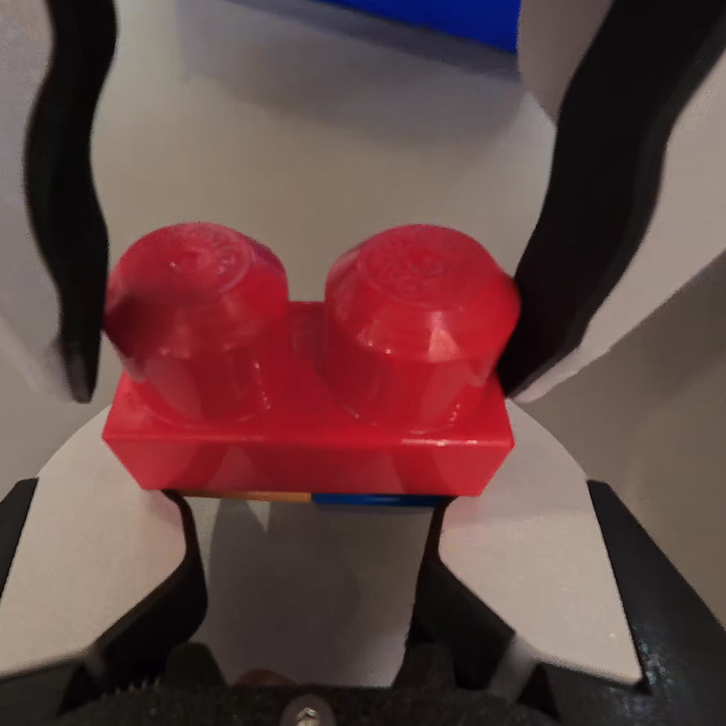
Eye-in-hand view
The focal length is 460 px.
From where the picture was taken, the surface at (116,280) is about 0.059 m away.
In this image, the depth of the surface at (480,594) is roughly 0.066 m.
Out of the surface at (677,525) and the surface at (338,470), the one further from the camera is the surface at (677,525).
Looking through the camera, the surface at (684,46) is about 0.045 m away.
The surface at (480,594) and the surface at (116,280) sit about 0.067 m from each other.
